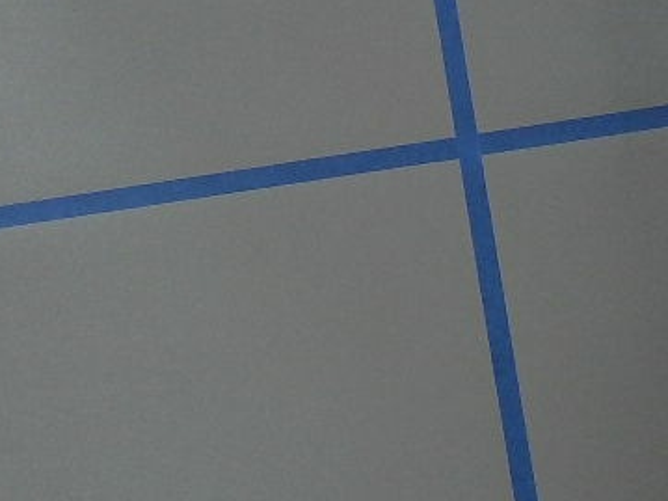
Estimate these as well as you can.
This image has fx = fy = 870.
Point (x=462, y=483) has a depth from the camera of 37.2 centimetres.
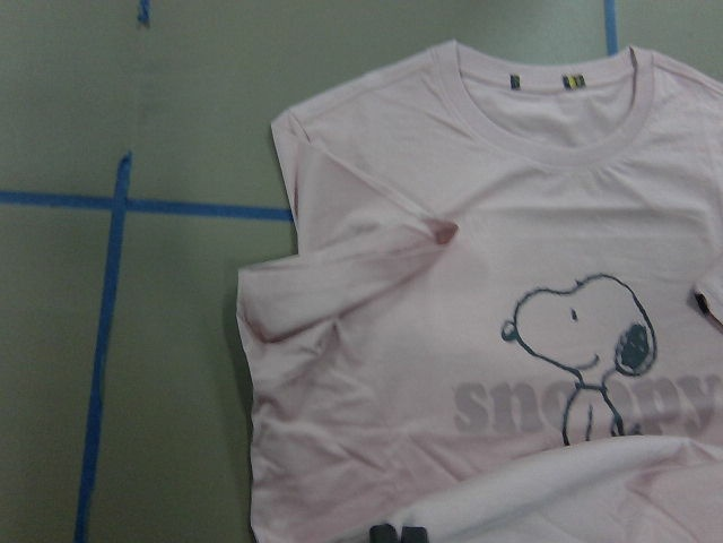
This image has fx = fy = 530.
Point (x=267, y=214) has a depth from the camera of 40.5 centimetres.
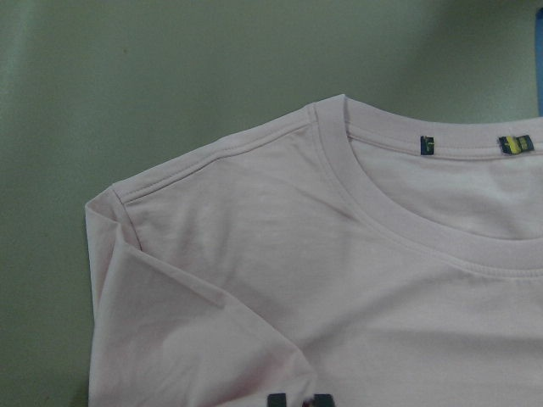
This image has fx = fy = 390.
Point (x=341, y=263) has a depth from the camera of 21.9 centimetres.
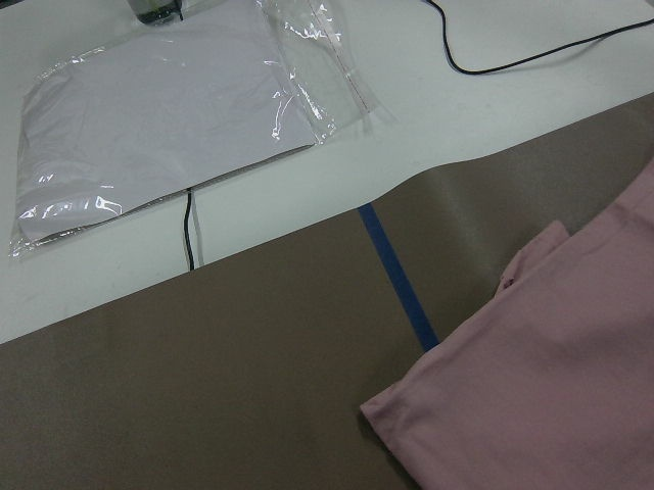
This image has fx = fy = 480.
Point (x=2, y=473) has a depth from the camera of 28.4 centimetres.
